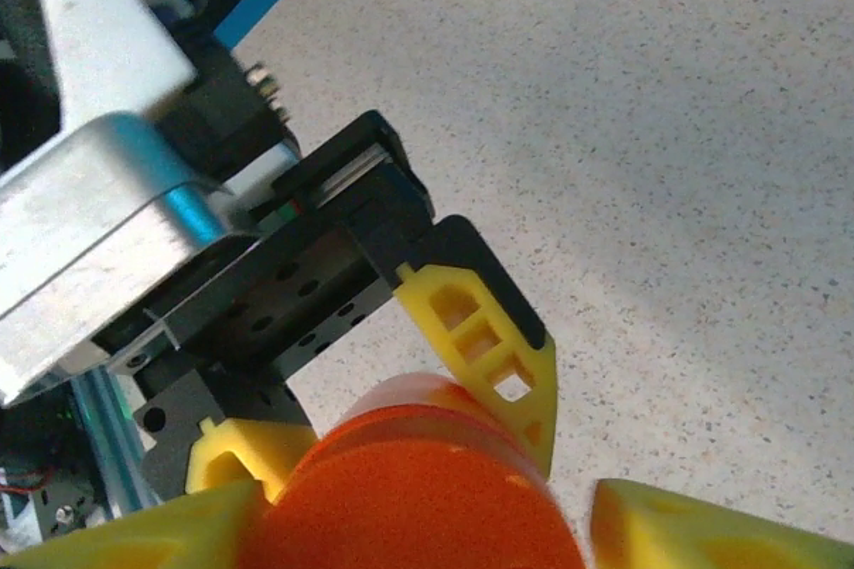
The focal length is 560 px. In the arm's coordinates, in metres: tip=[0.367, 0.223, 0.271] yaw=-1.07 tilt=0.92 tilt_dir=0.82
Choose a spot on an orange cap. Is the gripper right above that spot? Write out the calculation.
Orange cap: pixel (420, 537)
Where the gripper would land: (430, 507)
Gap right in the image ≈ 0.008 m
Gap up in the image ≈ -0.004 m
Image right, in the arm's axes = (cos(yaw), sin(yaw)) = (cos(-1.07), sin(-1.07)) = (0.480, -0.877)
Image up, in the arm's axes = (-sin(yaw), cos(yaw)) = (0.877, 0.480)
Move = gap right × image right + gap up × image up = 0.008 × (0.480, -0.877) + (-0.004) × (0.877, 0.480) = (0.000, -0.009) m
Goal = tip + move = (0.367, 0.223) + (0.000, -0.009) = (0.367, 0.214) m
Length of the move = √(0.000² + (-0.009)²) = 0.009 m
Lined up (within 0.02 m)? 0.009 < 0.02, so yes
